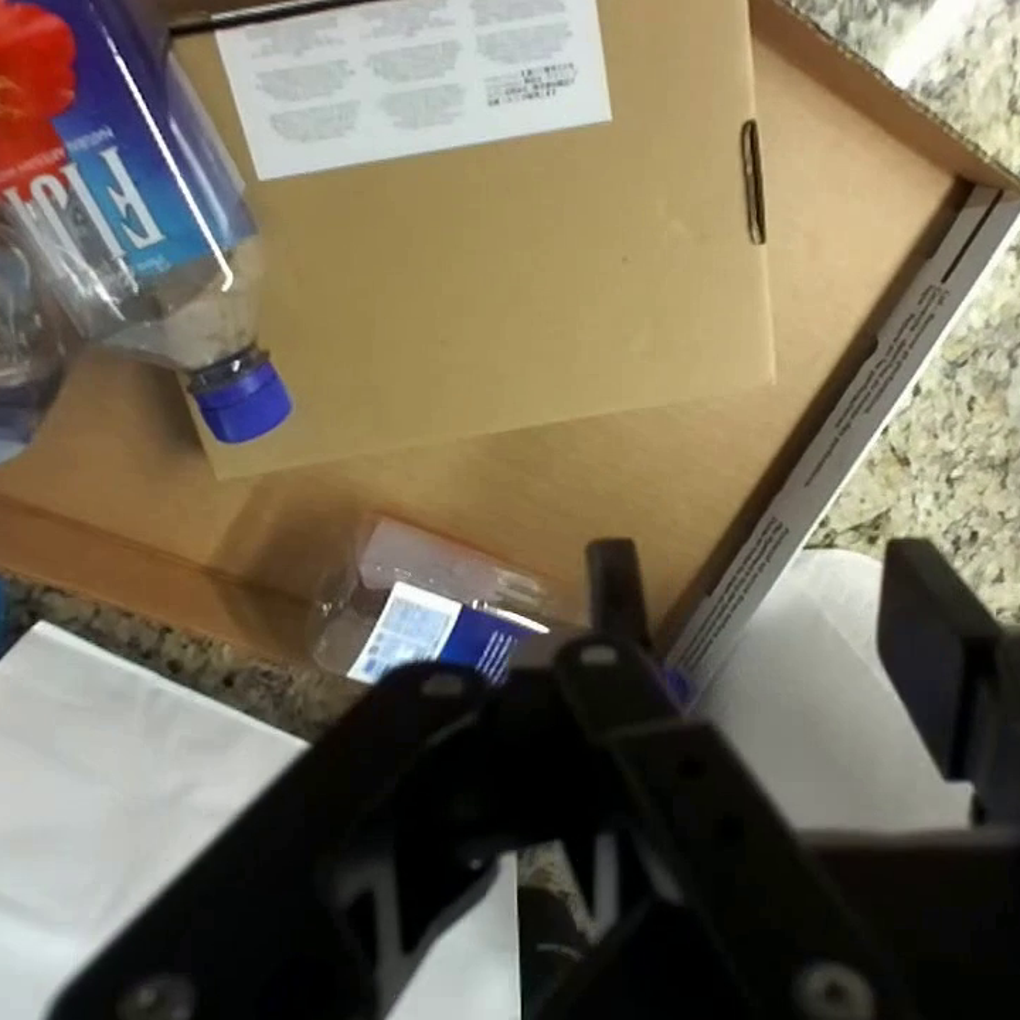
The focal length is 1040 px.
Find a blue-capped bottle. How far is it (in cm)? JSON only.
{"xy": [57, 87], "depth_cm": 29.4}
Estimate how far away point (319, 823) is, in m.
0.096
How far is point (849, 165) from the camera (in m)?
0.454
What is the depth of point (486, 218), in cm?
37.9
